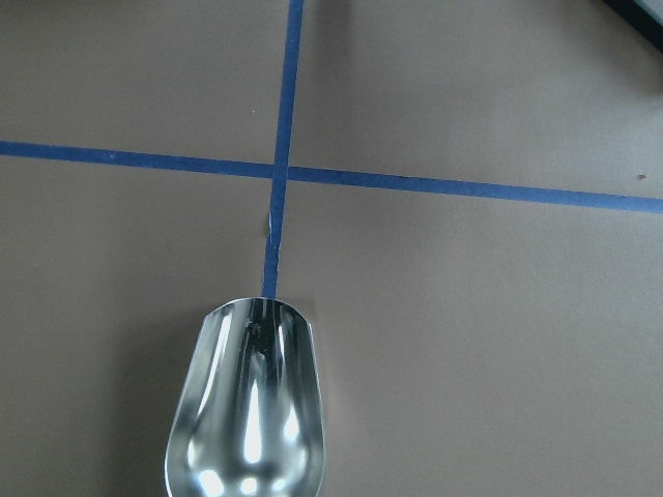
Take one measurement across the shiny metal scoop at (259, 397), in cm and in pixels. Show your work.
Physical size ≈ 8.9 cm
Endpoints: (180, 397), (319, 397)
Size in pixels = 319 - 180 = 139 px
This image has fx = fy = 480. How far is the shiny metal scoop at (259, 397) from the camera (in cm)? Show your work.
Depth = focal length · physical size / size in pixels = 480 · 8.9 / 139 = 30.7 cm
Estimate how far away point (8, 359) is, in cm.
33.2
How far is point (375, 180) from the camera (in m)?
0.342
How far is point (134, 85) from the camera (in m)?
0.340
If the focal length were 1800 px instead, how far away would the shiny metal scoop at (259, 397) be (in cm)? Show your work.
Depth = focal length · physical size / size in pixels = 1800 · 8.9 / 139 = 115.3 cm
